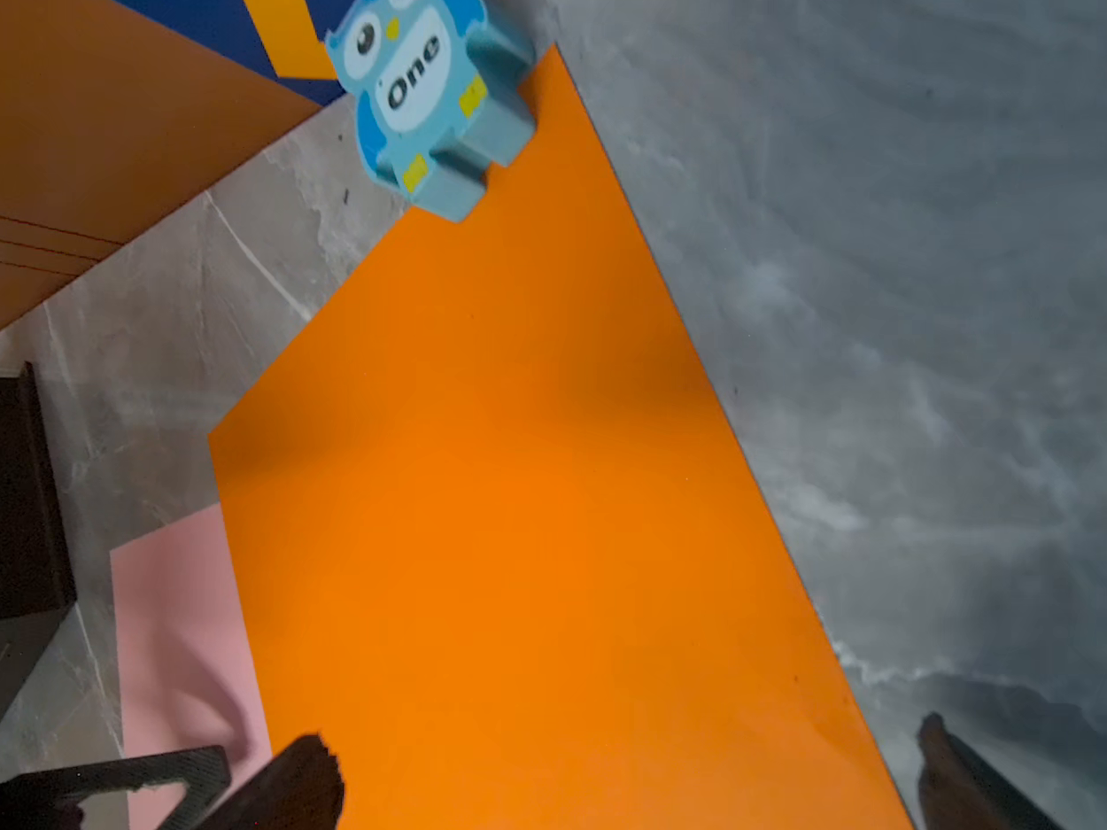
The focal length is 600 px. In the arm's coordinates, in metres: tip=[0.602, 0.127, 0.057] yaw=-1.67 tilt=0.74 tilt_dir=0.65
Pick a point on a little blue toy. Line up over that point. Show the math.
Little blue toy: at (433, 61)
Going straight down, the gripper lands at: (727, 688)
Gap right in the image ≈ -0.075 m
Gap up in the image ≈ 0.143 m
Image right, in the arm's axes = (cos(yaw), sin(yaw)) = (cos(-1.67), sin(-1.67)) = (-0.099, -0.995)
Image up, in the arm's axes = (-sin(yaw), cos(yaw)) = (0.995, -0.099)
Move = gap right × image right + gap up × image up = -0.075 × (-0.099, -0.995) + 0.143 × (0.995, -0.099) = (0.150, 0.060) m
Target = tip + move = (0.602, 0.127) + (0.150, 0.060) = (0.752, 0.187) m
Distance to move = √(0.150² + 0.060²) = 0.162 m
Already lined up (within 0.02 m)? 0.162 ≥ 0.02, so no
